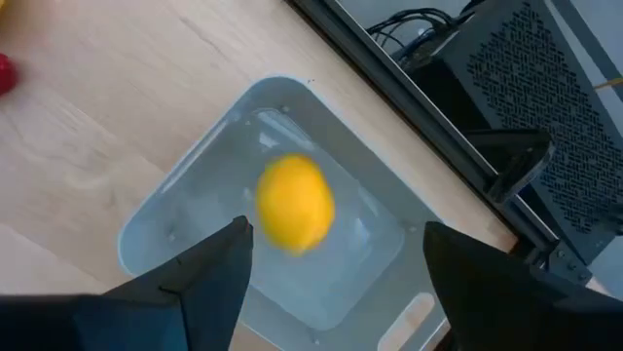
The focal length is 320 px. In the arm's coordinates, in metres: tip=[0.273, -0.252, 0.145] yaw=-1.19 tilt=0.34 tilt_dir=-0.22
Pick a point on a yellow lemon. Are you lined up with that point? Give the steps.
Yellow lemon: pixel (296, 204)
Spot straight below the gripper: (299, 193)
Gap right in the image ≈ -0.003 m
Gap up in the image ≈ -0.006 m
Image right, in the arm's axes = (cos(yaw), sin(yaw)) = (cos(-1.19), sin(-1.19)) = (0.372, -0.928)
Image up, in the arm's axes = (-sin(yaw), cos(yaw)) = (0.928, 0.372)
Move = gap right × image right + gap up × image up = -0.003 × (0.372, -0.928) + (-0.006) × (0.928, 0.372) = (-0.007, 0.001) m
New position = tip + move = (0.273, -0.252) + (-0.007, 0.001) = (0.266, -0.251) m
Distance to move = √((-0.007)² + 0.001²) = 0.007 m
Lined up (within 0.02 m)? 0.007 < 0.02, so yes
